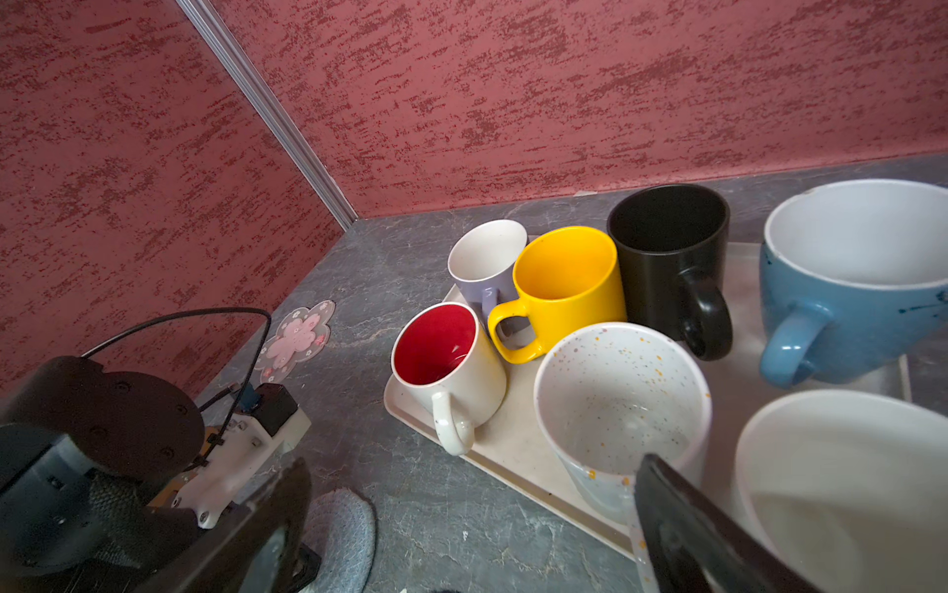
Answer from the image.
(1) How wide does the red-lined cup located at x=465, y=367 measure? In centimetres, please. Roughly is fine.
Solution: 7 cm
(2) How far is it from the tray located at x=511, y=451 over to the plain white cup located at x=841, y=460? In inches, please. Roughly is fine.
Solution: 8 in
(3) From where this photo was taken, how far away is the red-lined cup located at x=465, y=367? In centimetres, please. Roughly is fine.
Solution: 26 cm
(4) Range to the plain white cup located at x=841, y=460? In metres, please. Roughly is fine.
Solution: 0.16 m
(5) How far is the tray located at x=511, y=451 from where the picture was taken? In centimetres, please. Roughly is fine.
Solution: 28 cm
